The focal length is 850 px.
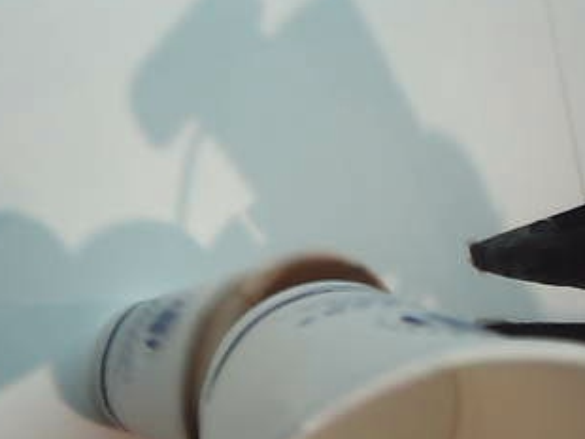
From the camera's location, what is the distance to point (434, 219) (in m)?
0.444

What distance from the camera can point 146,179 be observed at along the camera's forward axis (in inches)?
13.15

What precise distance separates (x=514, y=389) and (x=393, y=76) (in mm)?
305

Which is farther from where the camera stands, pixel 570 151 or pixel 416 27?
pixel 570 151

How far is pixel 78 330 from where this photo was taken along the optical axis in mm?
313

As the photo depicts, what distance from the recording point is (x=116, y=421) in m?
0.310

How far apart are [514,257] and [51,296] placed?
0.161 metres

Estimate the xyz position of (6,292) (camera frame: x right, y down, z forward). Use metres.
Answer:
(-0.099, 0.025, 0.296)

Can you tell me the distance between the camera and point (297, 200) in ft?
1.259

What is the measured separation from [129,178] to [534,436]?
223 mm

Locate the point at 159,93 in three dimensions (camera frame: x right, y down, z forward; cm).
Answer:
(-5.3, -5.0, 34.0)

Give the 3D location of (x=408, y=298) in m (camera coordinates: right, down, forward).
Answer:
(0.058, 0.040, 0.427)

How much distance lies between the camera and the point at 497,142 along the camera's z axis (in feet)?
1.578

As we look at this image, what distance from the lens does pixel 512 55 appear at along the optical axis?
49.3cm

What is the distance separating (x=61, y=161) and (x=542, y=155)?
0.997ft

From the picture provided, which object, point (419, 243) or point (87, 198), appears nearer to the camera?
point (87, 198)

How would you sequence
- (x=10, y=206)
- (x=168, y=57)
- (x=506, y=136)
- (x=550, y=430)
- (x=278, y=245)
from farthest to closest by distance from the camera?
(x=506, y=136) → (x=278, y=245) → (x=168, y=57) → (x=10, y=206) → (x=550, y=430)

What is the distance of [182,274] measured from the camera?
34.3cm

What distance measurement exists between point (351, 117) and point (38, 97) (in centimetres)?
15.6

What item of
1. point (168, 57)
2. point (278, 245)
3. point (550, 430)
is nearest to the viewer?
point (550, 430)

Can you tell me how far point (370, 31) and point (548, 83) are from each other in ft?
0.494

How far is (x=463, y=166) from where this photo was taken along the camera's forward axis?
0.460 metres

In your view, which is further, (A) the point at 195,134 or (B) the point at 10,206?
(A) the point at 195,134
